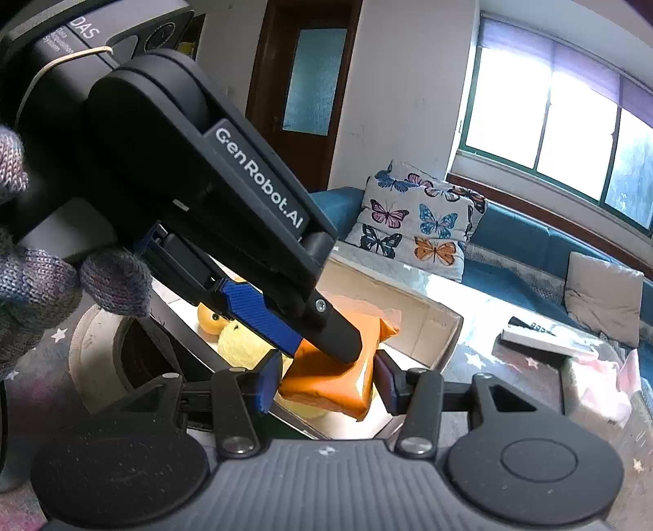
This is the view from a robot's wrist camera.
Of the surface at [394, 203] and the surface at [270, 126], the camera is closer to the surface at [394, 203].
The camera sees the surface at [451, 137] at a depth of 1.61 m.
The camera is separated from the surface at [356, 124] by 1.80 m.
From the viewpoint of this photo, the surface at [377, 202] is 1.55 m away.
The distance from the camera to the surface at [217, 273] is 0.16 m.
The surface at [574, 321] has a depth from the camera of 1.23 m.
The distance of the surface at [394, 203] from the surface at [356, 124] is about 0.72 m.
